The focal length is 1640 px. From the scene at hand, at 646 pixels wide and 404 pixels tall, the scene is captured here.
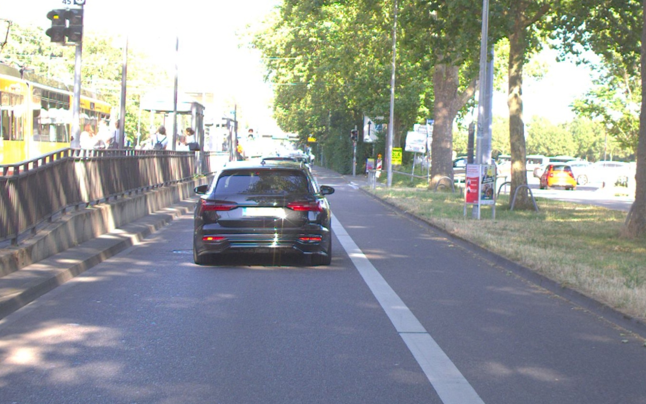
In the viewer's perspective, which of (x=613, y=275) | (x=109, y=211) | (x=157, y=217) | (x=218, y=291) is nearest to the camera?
(x=218, y=291)

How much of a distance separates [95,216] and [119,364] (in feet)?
43.4

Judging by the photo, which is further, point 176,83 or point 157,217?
point 176,83

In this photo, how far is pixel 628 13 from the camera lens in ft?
155

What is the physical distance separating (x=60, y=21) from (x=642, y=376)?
16941 mm

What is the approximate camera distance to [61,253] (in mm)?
20908

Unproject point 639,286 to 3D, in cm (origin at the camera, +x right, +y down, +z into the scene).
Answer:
(328, 87, 1705)

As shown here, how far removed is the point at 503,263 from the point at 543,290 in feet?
14.7

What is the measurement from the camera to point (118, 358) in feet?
38.9

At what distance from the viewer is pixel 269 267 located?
21070mm

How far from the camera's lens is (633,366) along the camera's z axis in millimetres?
11679

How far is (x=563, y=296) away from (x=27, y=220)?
6304mm

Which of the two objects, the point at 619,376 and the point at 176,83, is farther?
the point at 176,83

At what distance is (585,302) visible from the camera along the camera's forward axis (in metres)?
16.9

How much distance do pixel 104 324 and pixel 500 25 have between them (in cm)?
3485

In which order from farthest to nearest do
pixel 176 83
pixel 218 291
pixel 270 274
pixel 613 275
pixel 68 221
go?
pixel 176 83
pixel 68 221
pixel 270 274
pixel 613 275
pixel 218 291

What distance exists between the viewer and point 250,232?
20.9 m

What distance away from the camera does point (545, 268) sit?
20033 millimetres

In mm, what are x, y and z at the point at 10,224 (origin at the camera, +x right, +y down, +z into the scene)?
(-3468, 251, 18128)

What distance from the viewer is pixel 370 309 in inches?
619

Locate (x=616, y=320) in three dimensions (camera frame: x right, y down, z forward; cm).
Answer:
(270, 108, 1515)

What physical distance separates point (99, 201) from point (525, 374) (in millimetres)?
15838

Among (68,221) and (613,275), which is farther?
(68,221)
